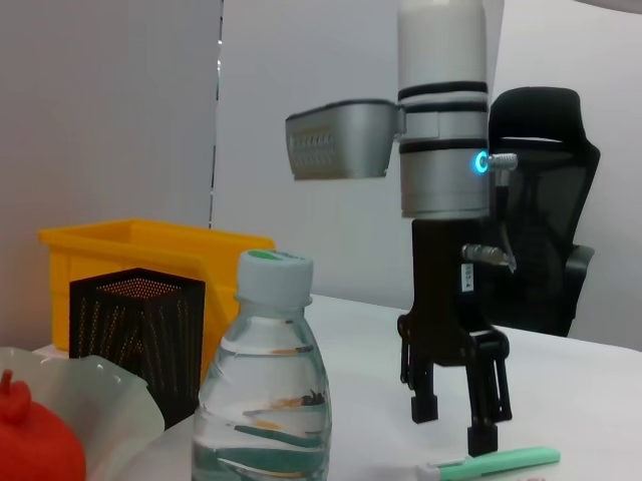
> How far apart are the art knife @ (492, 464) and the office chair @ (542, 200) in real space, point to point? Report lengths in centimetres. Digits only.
191.9
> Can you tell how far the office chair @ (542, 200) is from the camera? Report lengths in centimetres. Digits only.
219.9
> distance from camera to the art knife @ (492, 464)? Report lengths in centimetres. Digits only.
43.5
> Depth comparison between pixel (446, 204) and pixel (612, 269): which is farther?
pixel (612, 269)
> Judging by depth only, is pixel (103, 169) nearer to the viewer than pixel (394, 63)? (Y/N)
Y
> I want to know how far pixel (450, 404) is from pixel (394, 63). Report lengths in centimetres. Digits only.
50.6
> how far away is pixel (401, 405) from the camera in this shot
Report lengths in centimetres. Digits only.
54.5
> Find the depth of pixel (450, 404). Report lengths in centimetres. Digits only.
55.5
